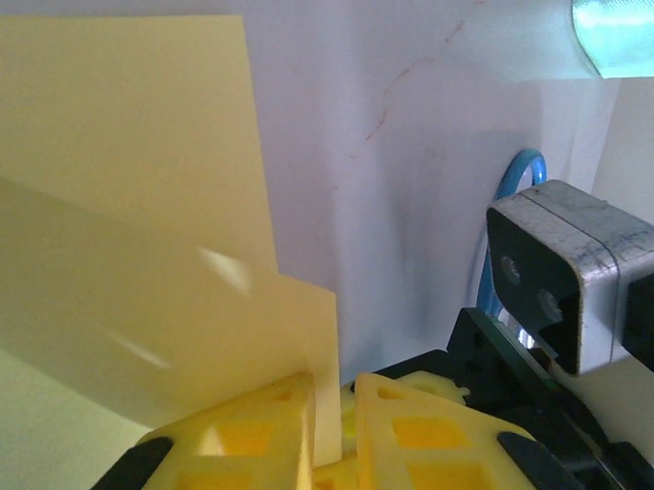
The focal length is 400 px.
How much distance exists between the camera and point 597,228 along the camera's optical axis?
0.10m

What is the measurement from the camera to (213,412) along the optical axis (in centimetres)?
7.2

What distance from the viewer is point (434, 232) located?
18.9 centimetres

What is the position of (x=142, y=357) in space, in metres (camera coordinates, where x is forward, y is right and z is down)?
(0.083, -0.038, 0.023)

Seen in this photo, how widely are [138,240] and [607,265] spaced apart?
0.329ft

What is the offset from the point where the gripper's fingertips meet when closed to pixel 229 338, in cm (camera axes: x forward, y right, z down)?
(0.3, -2.5, -1.2)

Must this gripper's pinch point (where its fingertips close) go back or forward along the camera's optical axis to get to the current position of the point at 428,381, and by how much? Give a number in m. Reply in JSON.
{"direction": "forward", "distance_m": 0.044}

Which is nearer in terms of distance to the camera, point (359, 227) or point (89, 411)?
point (89, 411)

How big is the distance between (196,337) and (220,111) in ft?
0.17

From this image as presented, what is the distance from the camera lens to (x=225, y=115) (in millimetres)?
89

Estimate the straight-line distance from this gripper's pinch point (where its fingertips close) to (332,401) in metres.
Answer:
0.03

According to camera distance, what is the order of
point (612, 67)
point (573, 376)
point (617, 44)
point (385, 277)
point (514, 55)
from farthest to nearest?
point (612, 67) → point (617, 44) → point (514, 55) → point (385, 277) → point (573, 376)

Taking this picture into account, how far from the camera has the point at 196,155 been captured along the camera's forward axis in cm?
8.5

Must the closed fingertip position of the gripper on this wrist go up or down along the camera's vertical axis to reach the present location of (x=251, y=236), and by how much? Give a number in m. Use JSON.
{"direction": "up", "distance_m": 0.037}

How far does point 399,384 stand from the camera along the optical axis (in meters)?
0.08

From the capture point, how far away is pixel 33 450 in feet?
0.24

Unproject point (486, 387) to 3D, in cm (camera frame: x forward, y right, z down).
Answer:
(13.7, 5.5, 4.9)

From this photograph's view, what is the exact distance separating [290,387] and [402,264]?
98mm

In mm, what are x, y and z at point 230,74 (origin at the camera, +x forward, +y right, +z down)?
(87, -21, -37)

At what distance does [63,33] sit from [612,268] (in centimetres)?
11.5

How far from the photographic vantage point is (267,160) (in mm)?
101

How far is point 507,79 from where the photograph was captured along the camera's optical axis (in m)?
0.22

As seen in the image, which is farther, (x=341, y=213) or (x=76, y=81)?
(x=341, y=213)

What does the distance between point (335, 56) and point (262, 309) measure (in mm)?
72

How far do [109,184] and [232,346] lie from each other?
47mm

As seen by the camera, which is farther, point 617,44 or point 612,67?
point 612,67

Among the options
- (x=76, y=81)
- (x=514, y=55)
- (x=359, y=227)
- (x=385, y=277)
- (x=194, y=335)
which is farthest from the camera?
(x=514, y=55)
